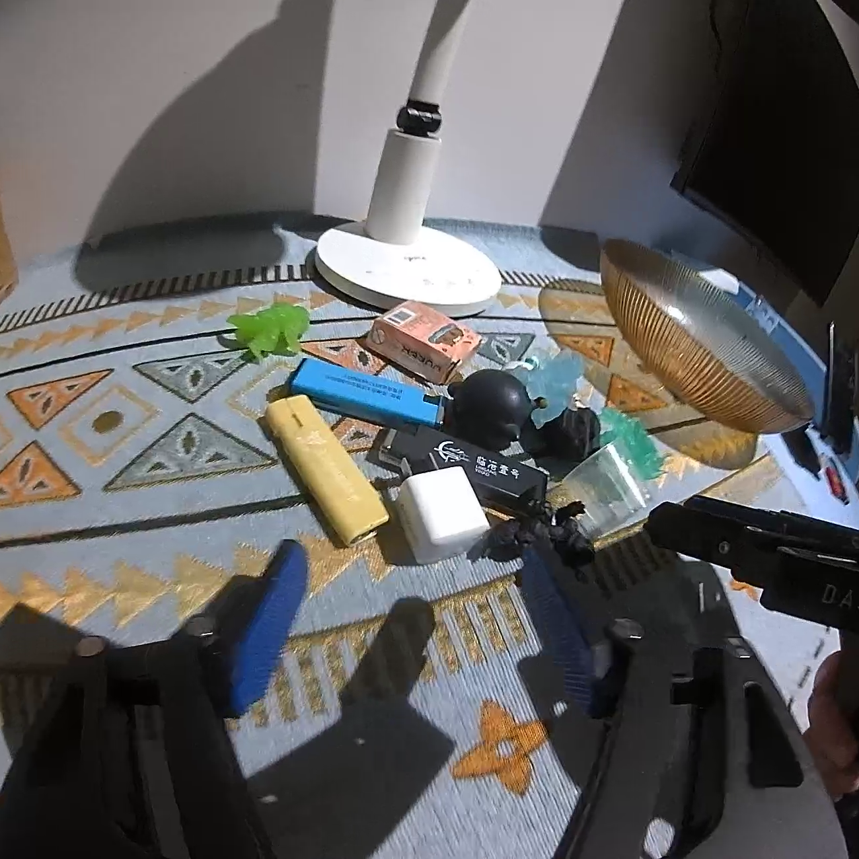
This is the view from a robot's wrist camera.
Trimming the image upward from its lower edge, which of the white lamp or the yellow lighter at 328,478 is the last to be trimmed off?
The white lamp.

Starting from the middle of the photo, should the arm slide right or left to avoid the light green toy?
Right.

Suppose the light green toy is dragged straight away from the white lamp. Which way does it move in the camera's view, right or left?
Left.

Suppose scene points in front of the lens get negative z values. Which object's z is the minimum of the two, the white charger cube at 443,514 or the white lamp?
The white lamp.

